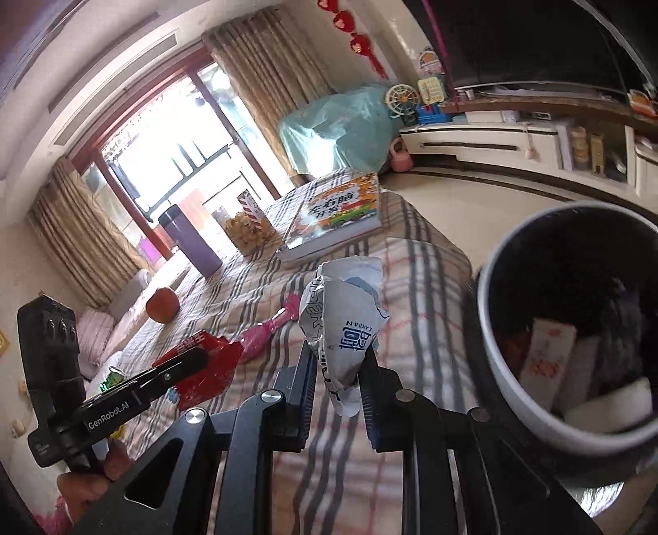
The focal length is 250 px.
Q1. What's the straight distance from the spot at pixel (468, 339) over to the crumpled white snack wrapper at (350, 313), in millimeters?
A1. 116 millimeters

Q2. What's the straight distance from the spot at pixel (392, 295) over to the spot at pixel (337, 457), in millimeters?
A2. 135 millimeters

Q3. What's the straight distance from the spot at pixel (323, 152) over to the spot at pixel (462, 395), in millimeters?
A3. 1930 millimeters

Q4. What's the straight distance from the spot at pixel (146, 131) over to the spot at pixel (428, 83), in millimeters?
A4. 3194 millimeters

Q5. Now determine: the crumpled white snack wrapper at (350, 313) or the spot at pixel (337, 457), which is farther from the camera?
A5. the spot at pixel (337, 457)

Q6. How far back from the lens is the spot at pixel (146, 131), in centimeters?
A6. 210.9 centimeters

